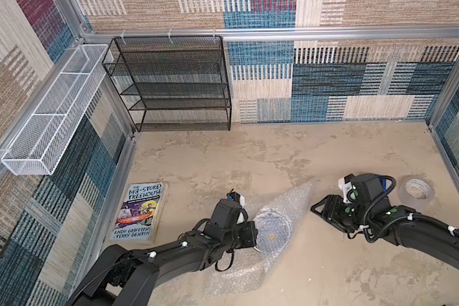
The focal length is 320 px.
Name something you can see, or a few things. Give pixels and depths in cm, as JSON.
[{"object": "colourful treehouse book", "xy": [140, 203], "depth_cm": 99.2}, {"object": "white wire mesh basket", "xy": [43, 140], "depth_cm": 72.9}, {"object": "black wire shelf rack", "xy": [165, 83], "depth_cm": 112.1}]
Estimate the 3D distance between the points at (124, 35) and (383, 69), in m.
0.84
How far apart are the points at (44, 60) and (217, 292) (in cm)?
74.4
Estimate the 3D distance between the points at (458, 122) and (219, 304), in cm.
99.0
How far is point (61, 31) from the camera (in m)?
0.88
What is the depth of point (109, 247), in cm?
49.1
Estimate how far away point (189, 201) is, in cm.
102.5
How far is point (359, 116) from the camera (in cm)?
125.9
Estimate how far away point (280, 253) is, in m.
0.85
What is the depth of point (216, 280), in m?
0.85
